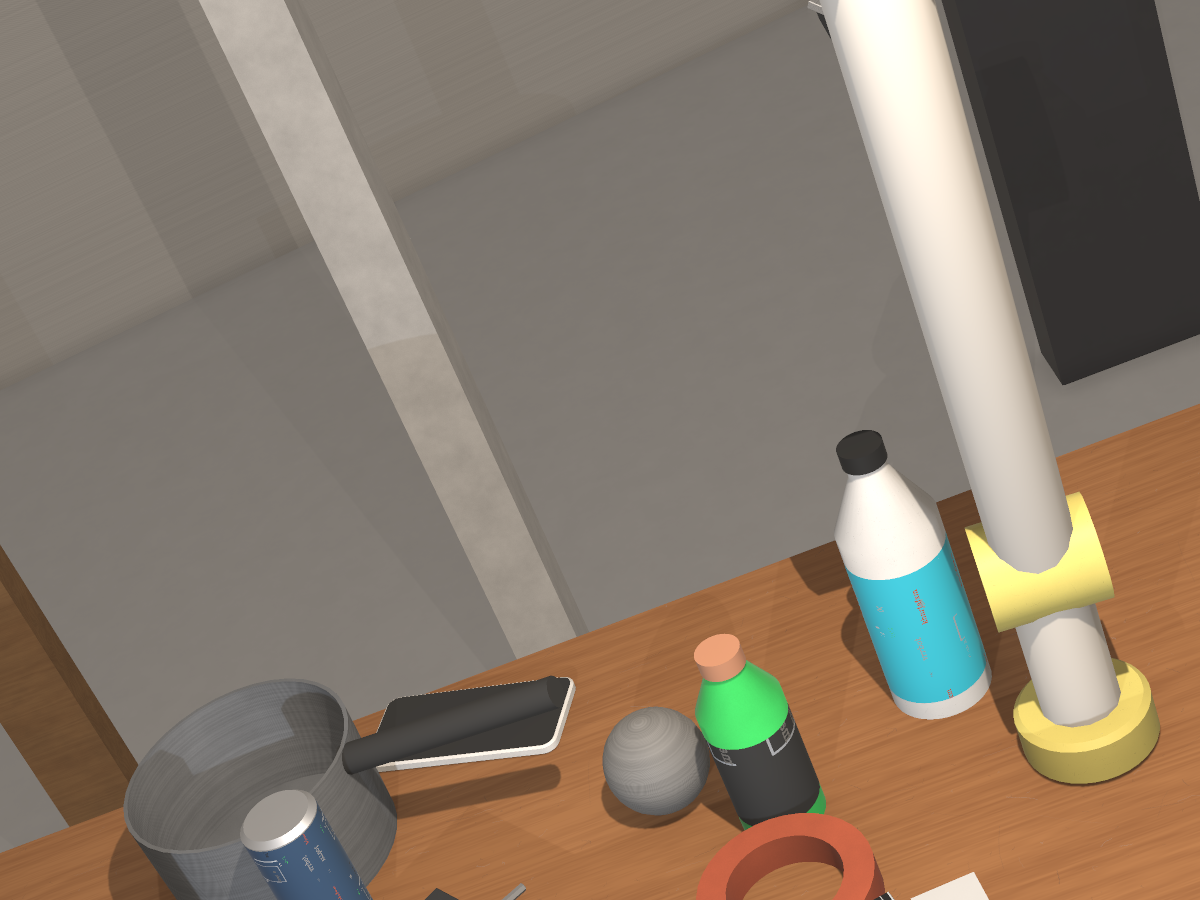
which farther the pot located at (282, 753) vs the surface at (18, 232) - the surface at (18, 232)
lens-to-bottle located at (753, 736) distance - 1.35 m
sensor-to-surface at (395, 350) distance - 2.59 m
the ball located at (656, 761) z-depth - 1.41 m
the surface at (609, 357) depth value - 3.87 m
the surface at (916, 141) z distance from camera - 1.03 m
